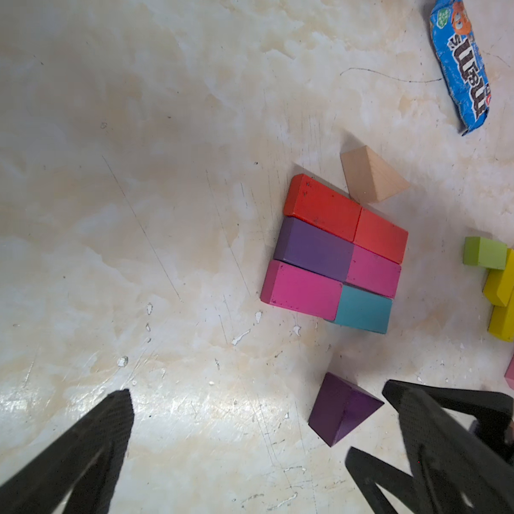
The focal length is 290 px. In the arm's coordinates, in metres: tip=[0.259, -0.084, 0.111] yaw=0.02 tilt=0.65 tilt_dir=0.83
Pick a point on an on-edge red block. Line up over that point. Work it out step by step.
On-edge red block: at (315, 204)
Where the gripper would land: (190, 329)
Gap right in the image ≈ 0.087 m
Gap up in the image ≈ 0.077 m
Image right, in the arm's axes = (cos(yaw), sin(yaw)) = (cos(0.02), sin(0.02)) = (1.000, 0.020)
Image up, in the arm's axes = (-sin(yaw), cos(yaw)) = (-0.020, 1.000)
Move = gap right × image right + gap up × image up = 0.087 × (1.000, 0.020) + 0.077 × (-0.020, 1.000) = (0.085, 0.079) m
New position = tip + move = (0.259, -0.084) + (0.085, 0.079) = (0.344, -0.005) m
Length of the move = √(0.085² + 0.079²) = 0.116 m
Lined up to begin with (within 0.02 m)? 0.116 ≥ 0.02, so no
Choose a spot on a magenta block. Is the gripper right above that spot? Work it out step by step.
Magenta block: at (298, 290)
Where the gripper would land: (190, 329)
Gap right in the image ≈ 0.072 m
Gap up in the image ≈ 0.021 m
Image right, in the arm's axes = (cos(yaw), sin(yaw)) = (cos(0.02), sin(0.02)) = (1.000, 0.020)
Image up, in the arm's axes = (-sin(yaw), cos(yaw)) = (-0.020, 1.000)
Move = gap right × image right + gap up × image up = 0.072 × (1.000, 0.020) + 0.021 × (-0.020, 1.000) = (0.072, 0.022) m
New position = tip + move = (0.259, -0.084) + (0.072, 0.022) = (0.331, -0.062) m
Length of the move = √(0.072² + 0.022²) = 0.075 m
Lined up (within 0.02 m)? 0.075 ≥ 0.02, so no
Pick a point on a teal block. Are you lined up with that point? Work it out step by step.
Teal block: at (363, 311)
Where the gripper would land: (190, 329)
Gap right in the image ≈ 0.137 m
Gap up in the image ≈ -0.001 m
Image right, in the arm's axes = (cos(yaw), sin(yaw)) = (cos(0.02), sin(0.02)) = (1.000, 0.020)
Image up, in the arm's axes = (-sin(yaw), cos(yaw)) = (-0.020, 1.000)
Move = gap right × image right + gap up × image up = 0.137 × (1.000, 0.020) + (-0.001) × (-0.020, 1.000) = (0.137, 0.002) m
New position = tip + move = (0.259, -0.084) + (0.137, 0.002) = (0.396, -0.082) m
Length of the move = √(0.137² + 0.002²) = 0.137 m
Lined up (within 0.02 m)? 0.137 ≥ 0.02, so no
